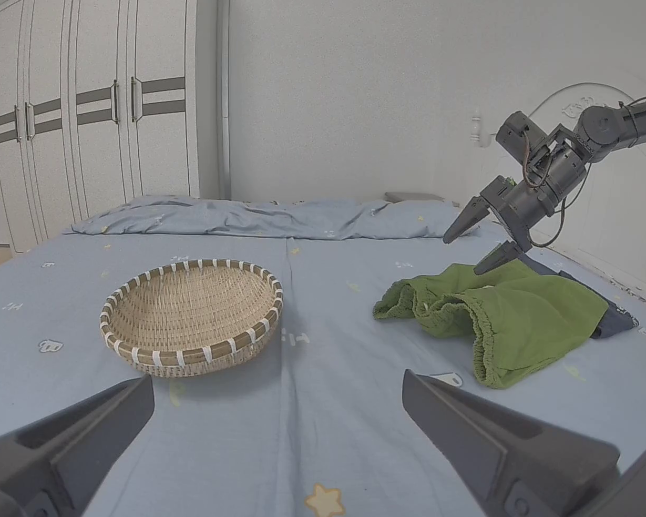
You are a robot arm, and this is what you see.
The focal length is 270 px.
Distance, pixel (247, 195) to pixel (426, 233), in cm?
131.2 cm

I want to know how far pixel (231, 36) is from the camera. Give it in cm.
141.7 cm

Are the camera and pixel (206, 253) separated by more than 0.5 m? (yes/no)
yes

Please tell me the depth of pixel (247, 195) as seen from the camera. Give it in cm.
186.0 cm

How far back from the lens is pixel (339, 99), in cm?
171.3 cm

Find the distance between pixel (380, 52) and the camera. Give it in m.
1.621 m

